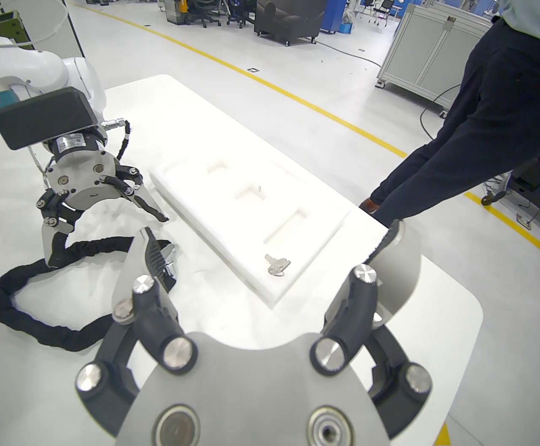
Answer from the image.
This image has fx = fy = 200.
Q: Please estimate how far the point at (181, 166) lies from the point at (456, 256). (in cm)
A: Best guess: 147.9 centimetres.
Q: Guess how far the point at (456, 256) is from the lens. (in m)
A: It's roughly 1.061 metres from the lens.
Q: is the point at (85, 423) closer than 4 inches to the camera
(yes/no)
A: no
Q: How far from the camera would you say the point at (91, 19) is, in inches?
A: 136.0 inches or so.
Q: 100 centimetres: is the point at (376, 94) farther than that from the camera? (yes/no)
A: yes
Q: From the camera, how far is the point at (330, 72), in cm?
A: I'd say 248.3 centimetres.
